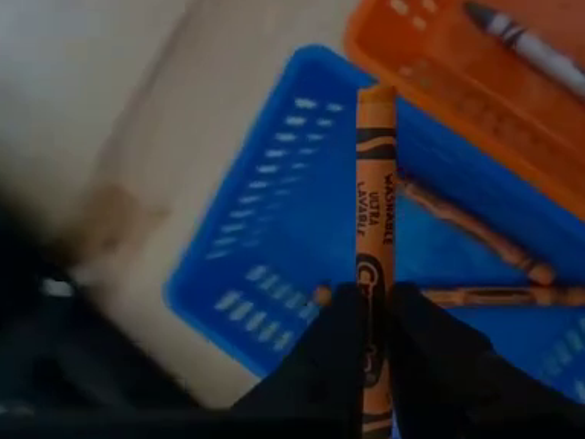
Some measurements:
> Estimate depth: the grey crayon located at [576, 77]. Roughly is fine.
About 17 centimeters
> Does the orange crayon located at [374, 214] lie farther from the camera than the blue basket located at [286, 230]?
No
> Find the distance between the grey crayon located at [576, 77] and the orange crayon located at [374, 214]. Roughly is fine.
About 12 centimeters
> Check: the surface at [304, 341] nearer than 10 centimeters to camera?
Yes
